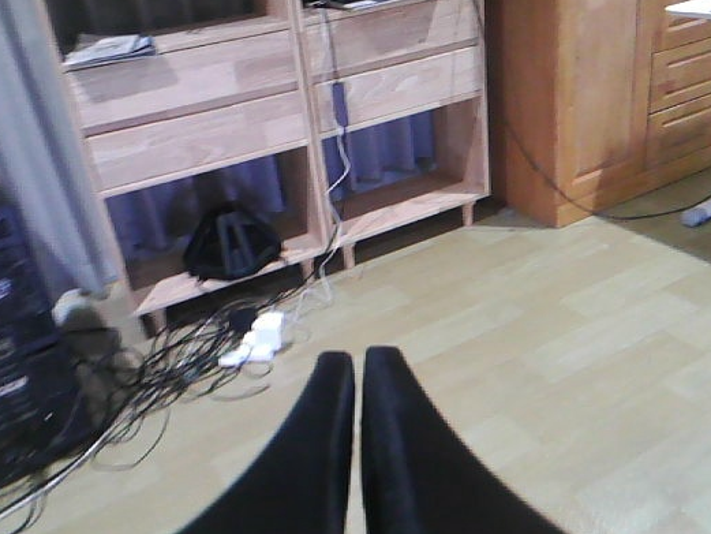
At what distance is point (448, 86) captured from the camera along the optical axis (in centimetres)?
197.2

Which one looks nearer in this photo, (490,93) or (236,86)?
(236,86)

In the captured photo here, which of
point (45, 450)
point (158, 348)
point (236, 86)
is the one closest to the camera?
point (45, 450)

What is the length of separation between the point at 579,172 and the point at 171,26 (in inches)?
51.68

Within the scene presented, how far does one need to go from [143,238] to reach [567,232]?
52.24 inches

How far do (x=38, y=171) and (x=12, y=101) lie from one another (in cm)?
20.5

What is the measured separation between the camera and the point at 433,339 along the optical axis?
5.695 ft

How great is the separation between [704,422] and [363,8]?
4.063 ft

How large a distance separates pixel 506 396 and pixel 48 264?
140.9 centimetres

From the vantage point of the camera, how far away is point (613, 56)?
2.01 meters

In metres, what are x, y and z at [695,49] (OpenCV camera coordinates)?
(1.111, -0.711, 2.184)

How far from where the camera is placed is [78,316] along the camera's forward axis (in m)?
2.05

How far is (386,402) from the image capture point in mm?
96

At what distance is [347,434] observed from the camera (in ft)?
0.29

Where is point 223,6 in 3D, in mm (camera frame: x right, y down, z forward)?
(-387, -762, 1940)

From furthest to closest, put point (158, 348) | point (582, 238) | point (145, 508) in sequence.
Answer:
point (582, 238) > point (158, 348) > point (145, 508)

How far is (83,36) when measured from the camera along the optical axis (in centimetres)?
167.1

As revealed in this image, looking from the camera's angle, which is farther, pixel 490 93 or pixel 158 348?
pixel 490 93

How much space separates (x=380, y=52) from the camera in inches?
71.84

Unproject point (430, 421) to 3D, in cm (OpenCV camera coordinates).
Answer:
(1.0, 2.1, 9.2)

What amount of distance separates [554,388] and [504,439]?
196 millimetres

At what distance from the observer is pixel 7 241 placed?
1292mm
